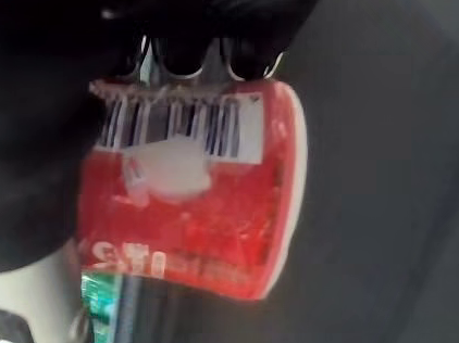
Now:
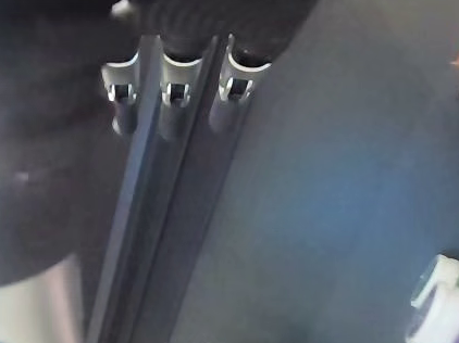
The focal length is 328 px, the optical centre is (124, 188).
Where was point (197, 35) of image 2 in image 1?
on the gripper
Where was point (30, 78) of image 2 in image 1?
on the gripper
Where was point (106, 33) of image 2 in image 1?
on the gripper
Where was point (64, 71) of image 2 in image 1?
on the gripper
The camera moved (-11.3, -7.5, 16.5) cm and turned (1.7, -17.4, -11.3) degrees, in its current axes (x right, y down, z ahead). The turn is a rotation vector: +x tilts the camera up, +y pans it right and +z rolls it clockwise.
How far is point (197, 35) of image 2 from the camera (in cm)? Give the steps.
Same point in image 1: it moves with the camera, so can't triangulate
Depth by eye ≈ 7.8 cm
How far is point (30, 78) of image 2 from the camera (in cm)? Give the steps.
Same point in image 1: it moves with the camera, so can't triangulate
Depth by eye ≈ 5.2 cm
